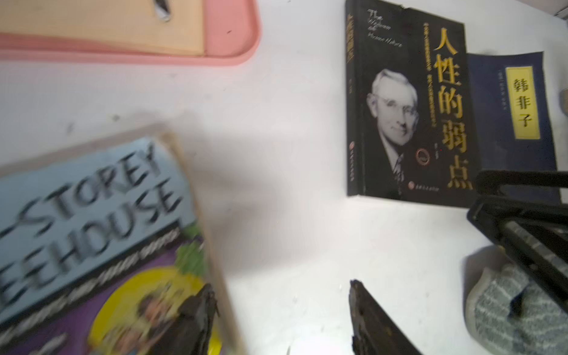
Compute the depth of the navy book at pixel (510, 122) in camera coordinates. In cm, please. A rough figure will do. 27 centimetres
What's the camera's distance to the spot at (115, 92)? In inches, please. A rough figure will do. 5 inches
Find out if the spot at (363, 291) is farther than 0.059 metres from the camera yes
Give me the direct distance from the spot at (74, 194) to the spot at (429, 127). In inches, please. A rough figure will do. 11 inches
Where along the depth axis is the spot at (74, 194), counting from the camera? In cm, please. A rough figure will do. 10 centimetres
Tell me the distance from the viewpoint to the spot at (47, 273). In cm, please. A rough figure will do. 9 centimetres
